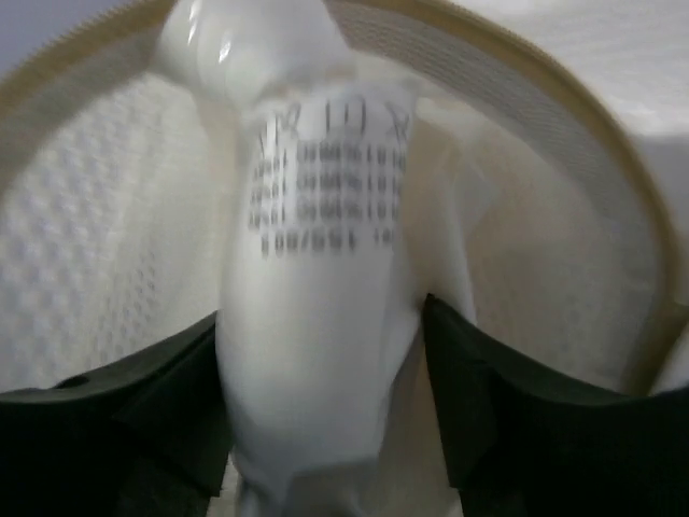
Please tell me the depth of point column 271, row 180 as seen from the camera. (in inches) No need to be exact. roughly 3 inches
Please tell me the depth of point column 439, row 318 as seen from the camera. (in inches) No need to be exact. roughly 5 inches
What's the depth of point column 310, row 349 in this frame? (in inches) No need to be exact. roughly 3 inches
